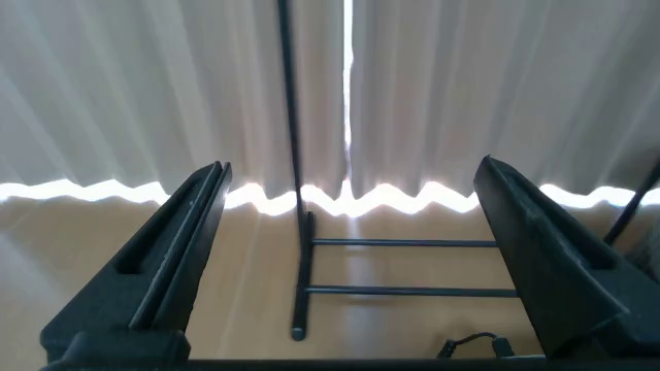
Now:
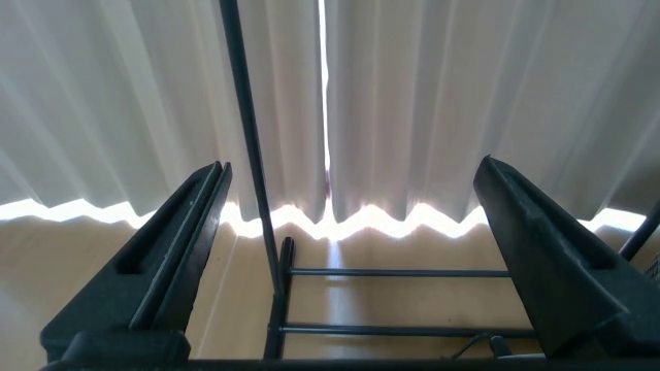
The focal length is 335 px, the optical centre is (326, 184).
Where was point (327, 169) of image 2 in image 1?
[347, 151]
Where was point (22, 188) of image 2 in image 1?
[59, 168]
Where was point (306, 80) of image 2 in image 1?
[331, 65]
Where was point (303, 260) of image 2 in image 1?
[324, 231]
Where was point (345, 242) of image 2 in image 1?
[363, 217]
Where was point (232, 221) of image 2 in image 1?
[255, 200]
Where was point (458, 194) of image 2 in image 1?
[466, 172]
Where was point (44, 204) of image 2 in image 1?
[79, 184]
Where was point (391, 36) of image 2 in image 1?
[408, 25]
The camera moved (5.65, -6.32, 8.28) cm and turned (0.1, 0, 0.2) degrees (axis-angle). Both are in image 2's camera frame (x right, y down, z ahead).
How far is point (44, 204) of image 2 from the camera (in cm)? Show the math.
Same point in image 1: (79, 184)
Lens distortion: small
Corrected for the turn = (79, 184) rotated by (-0.1, 0, -0.2) degrees = (79, 185)
Disparity in x = 79 - 44 = 35 px
Pixels from centre = 79 - 326 = -247 px
Depth = (focal length · move right - pixels from centre · move ahead) / disparity = (335 · 5.65 - (-247) · 8.28) / 35 = (1892.75 - (-2045.16)) / 35 = 3937.91 / 35 = 112.5 cm
